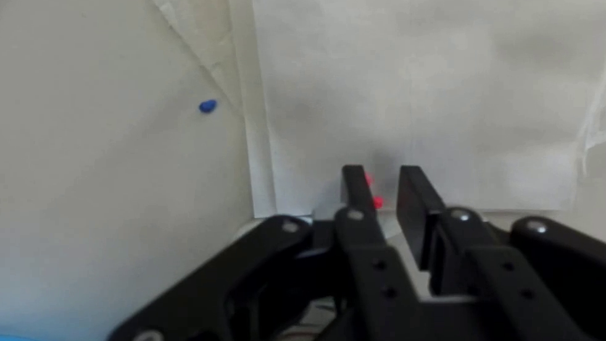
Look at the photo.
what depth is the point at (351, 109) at 173 mm
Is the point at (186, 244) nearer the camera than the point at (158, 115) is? Nope
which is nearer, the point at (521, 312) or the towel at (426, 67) The point at (521, 312)
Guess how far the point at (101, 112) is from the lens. 172 mm
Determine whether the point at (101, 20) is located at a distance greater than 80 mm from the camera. Yep
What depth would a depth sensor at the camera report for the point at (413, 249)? 155 mm
